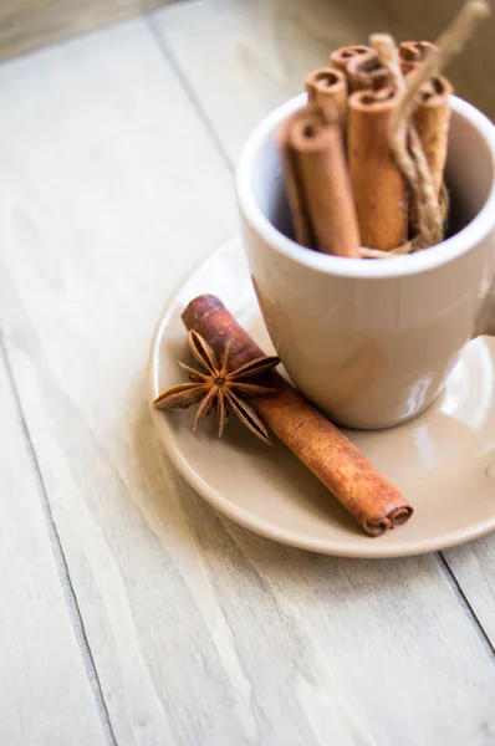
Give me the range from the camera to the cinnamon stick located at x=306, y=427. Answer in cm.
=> 27.1 centimetres
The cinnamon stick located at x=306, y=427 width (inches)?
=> 0.4 inches
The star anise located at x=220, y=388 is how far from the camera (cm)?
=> 27.7 centimetres
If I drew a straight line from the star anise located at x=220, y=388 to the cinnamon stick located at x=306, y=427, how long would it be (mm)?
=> 24 millimetres
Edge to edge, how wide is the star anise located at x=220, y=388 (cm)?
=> 2.5 centimetres
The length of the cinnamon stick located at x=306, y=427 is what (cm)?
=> 7.2 centimetres
